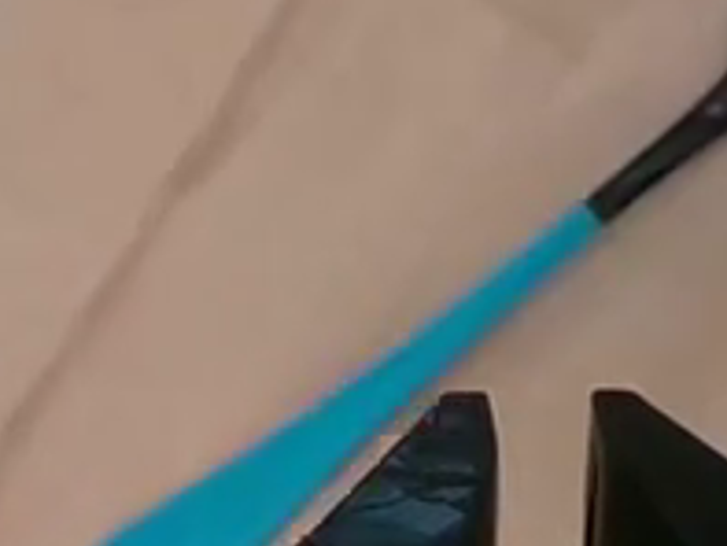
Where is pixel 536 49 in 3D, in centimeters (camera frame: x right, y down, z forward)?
(2.8, -3.6, 19.3)

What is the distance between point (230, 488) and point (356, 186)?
0.056 meters

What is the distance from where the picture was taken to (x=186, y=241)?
21.4 centimetres

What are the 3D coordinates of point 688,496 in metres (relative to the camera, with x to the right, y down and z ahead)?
(0.023, 0.015, 0.082)

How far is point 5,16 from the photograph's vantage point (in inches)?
9.03

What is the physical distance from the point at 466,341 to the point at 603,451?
0.097 metres

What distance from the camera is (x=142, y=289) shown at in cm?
21.7

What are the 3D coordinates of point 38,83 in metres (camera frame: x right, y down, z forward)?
(-0.060, -0.036, 0.226)

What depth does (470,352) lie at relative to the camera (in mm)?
195

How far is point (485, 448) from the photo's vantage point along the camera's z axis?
0.306 ft

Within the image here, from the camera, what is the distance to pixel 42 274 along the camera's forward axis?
22.4 centimetres

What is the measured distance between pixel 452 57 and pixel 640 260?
0.046 metres

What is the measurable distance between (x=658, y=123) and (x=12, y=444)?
13.0 cm

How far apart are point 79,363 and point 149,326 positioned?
0.016 metres

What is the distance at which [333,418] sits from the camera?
0.665 ft

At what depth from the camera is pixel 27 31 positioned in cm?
22.8

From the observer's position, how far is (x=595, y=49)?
18.9 cm
